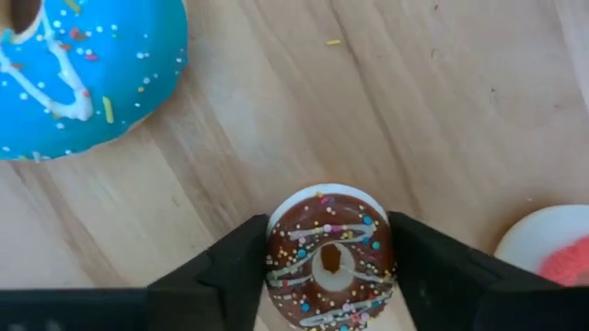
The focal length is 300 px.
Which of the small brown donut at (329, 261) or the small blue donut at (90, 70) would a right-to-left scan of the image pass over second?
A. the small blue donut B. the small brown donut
A.
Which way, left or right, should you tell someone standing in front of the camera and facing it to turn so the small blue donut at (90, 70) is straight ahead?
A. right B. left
A.
